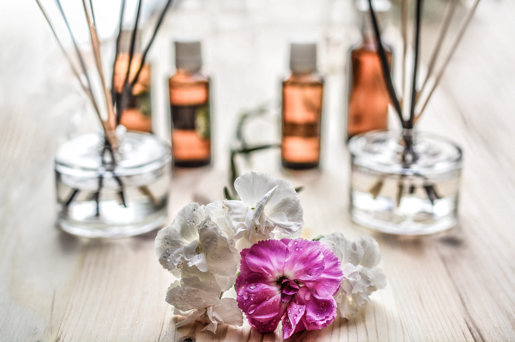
How far from the round glass vase at <112, 185> is the glass bottle with narrow neck at <190, 108>?
1) 9.6cm
2) 3.3cm
3) 1.9cm
4) 5.7cm
1
What depth would a depth sensor at the camera report for the round glass vase at <112, 185>?
1) 68.5cm
2) 41.9cm
2
Let me know whether the glass jar rim at <91, 149> is farther from the camera than 30cm.
1) Yes
2) No
1
Estimate depth: the bottle cap at <188, 54>.
1) 48.1cm
2) 67.6cm
3) 94.9cm
4) 133.4cm
1
How far away from the viewer does the glass bottle with narrow neck at <190, 108> sit?
1) 49.9cm
2) 109.7cm
1
depth from camera for the tall glass bottle at <302, 109>
1) 49.3cm
2) 31.4cm
1
I want the depth gap: how far behind pixel <328, 274> is pixel <190, 173>?
1) 8.2cm
2) 58.2cm
3) 30.2cm
4) 15.7cm
4
Give me the depth of pixel <359, 69>.
1) 52.8cm
2) 88.3cm
1
